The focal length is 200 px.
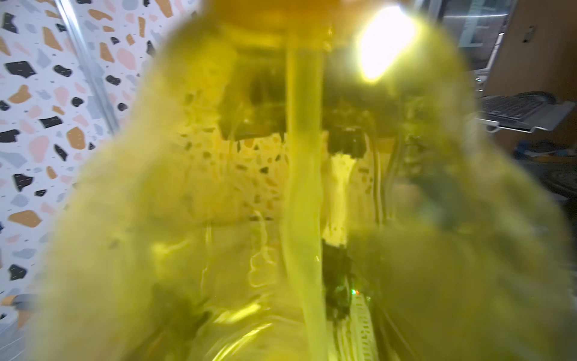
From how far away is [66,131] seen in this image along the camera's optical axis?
63.7 cm

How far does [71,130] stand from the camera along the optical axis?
65.0cm

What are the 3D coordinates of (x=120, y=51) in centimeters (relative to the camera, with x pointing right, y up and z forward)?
(-55.8, 43.4, 68.0)

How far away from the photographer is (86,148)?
2.278 feet

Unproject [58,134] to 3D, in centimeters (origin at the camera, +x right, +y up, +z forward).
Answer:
(-69.5, 15.5, 61.5)

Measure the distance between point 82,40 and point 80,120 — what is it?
24.1 cm

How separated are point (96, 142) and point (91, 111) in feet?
0.33

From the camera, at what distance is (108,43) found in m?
0.67

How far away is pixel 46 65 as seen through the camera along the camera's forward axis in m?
0.58

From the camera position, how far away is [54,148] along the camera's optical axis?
0.61m

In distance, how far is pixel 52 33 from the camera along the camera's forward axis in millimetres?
596

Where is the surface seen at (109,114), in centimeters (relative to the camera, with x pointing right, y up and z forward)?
(-66.1, 26.0, 75.6)

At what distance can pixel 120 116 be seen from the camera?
2.578ft

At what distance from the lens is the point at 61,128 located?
2.044ft
